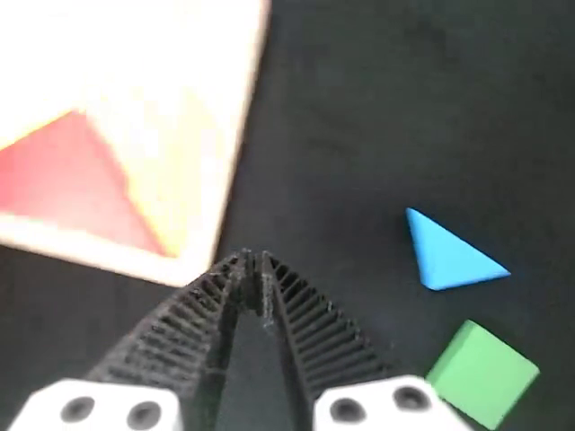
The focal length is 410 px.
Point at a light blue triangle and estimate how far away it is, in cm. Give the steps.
Location: (449, 256)
Edges: (427, 288), (460, 238)
Apparent size = sqrt((460 - 427)**2 + (288 - 238)**2) = 60 px
True size ~ 2.5 cm
Depth = focal length * true size / apparent size = 410 * 2.5 / 60 = 17.1 cm
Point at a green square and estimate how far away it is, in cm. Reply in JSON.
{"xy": [481, 373], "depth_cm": 17.9}
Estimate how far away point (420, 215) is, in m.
0.17
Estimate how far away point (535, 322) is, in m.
0.19
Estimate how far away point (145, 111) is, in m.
0.17
